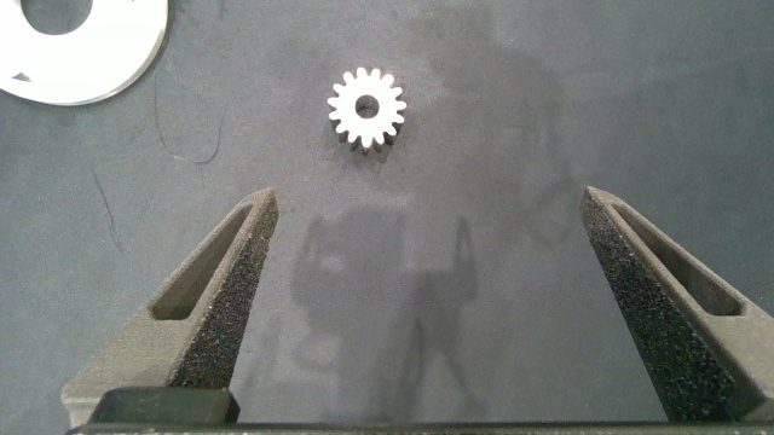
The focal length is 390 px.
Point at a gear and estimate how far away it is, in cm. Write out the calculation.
Location: (367, 116)
Edge pixels: (341, 136), (393, 78)
Apparent size = √((393 - 341)² + (136 - 78)²) = 78 px
Real size ≈ 5.1 cm
Distance = focal length × real size / apparent size = 390 × 5.1 / 78 = 25.5 cm
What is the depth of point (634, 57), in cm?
29.4
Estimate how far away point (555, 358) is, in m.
0.29
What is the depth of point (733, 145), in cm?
30.0
